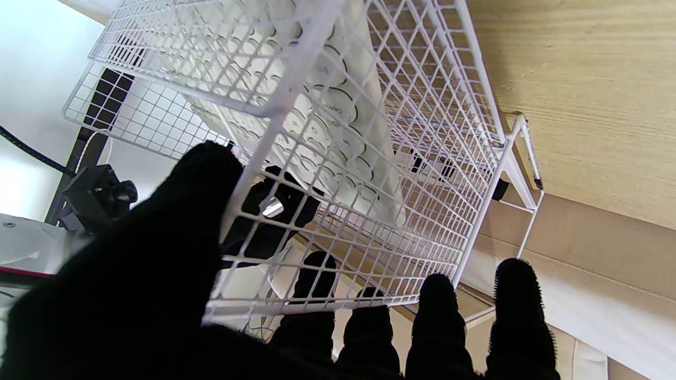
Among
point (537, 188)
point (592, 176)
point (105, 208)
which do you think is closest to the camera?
point (105, 208)

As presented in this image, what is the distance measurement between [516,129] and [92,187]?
30.6 centimetres

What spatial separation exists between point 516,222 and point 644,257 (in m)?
0.143

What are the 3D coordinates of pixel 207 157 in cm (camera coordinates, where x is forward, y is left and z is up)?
(7.7, 3.7, 0.9)

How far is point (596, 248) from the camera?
1.212ft

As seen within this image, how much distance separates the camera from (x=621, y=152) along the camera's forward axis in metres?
0.217

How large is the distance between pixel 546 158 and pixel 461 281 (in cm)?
22.7

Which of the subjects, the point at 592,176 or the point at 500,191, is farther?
the point at 500,191

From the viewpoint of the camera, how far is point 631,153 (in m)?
0.210

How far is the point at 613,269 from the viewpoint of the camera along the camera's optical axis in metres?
0.353

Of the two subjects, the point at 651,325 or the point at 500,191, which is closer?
the point at 651,325

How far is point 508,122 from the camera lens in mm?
245

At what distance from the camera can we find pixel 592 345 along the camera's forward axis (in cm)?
34.2

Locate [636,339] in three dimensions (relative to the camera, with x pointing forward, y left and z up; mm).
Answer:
(323, -333, -171)

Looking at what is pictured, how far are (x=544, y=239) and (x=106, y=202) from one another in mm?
495

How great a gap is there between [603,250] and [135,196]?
52.0 centimetres

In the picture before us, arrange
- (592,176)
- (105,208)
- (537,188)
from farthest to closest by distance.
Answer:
(537,188)
(592,176)
(105,208)

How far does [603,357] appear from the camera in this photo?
335 mm

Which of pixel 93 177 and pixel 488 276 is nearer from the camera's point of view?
pixel 93 177

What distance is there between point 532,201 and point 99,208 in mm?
457

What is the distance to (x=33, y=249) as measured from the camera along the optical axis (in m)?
0.199

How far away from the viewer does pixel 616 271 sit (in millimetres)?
352

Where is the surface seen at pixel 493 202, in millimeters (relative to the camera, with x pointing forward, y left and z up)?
(463, -237, -19)
